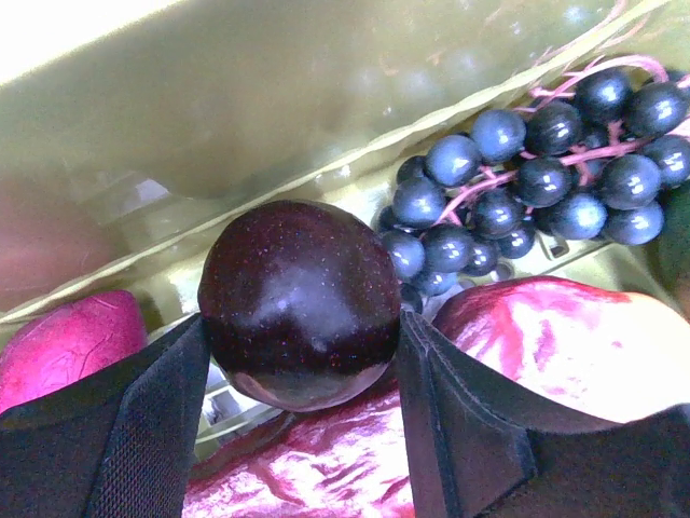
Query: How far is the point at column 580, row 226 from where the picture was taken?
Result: Roughly 16.4 cm.
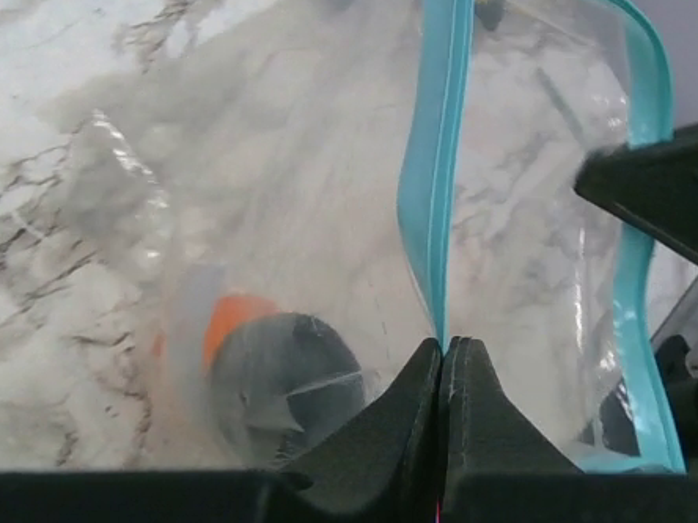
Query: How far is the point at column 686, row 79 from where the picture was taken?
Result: Roughly 67.6 cm.
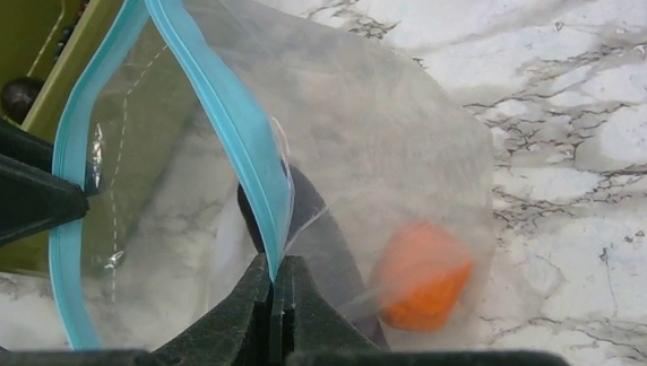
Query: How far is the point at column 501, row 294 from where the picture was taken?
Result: Roughly 33.3 cm.
